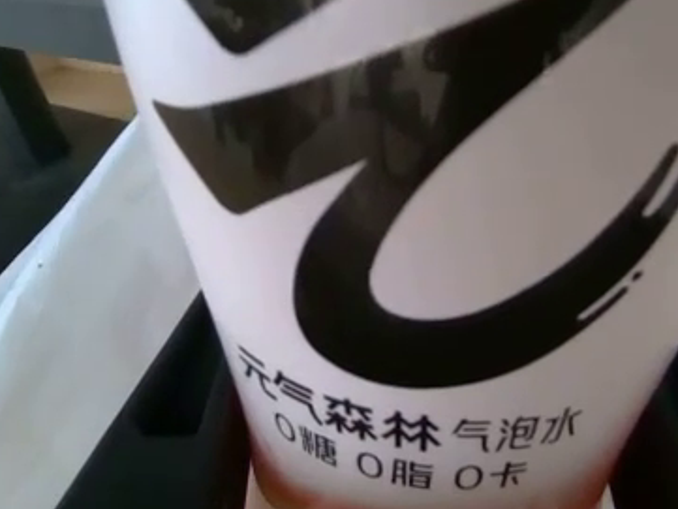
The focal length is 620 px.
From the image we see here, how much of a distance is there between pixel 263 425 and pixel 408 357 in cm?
2.7

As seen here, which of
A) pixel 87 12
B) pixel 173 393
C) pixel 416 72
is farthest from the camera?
pixel 87 12

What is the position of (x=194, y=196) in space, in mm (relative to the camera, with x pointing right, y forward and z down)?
(-14, 61, -6)

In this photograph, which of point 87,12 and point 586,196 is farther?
point 87,12

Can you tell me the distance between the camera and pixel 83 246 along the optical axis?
0.120 m

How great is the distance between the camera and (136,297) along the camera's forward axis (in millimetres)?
130

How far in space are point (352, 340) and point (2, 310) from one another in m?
0.083

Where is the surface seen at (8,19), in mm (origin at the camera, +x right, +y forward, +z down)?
(-121, 236, -86)

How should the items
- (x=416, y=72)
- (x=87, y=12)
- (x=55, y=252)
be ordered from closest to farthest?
(x=416, y=72), (x=55, y=252), (x=87, y=12)

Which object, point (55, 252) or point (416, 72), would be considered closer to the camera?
point (416, 72)

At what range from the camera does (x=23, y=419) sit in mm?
116

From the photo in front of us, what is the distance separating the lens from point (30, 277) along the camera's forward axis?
0.384 ft

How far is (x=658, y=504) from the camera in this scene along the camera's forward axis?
0.077m

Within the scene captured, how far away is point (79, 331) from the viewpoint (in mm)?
121

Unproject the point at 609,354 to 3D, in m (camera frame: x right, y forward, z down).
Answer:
(0.028, 0.062, 0.010)

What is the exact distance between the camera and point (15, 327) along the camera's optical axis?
0.374 ft

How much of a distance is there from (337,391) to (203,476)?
0.021 metres

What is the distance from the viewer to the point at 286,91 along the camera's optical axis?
0.159 ft

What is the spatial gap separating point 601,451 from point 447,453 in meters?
0.022

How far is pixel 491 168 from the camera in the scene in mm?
49

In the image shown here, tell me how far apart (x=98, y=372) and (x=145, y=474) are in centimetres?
5.9

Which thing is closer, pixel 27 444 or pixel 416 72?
pixel 416 72

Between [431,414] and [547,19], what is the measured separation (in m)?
0.040
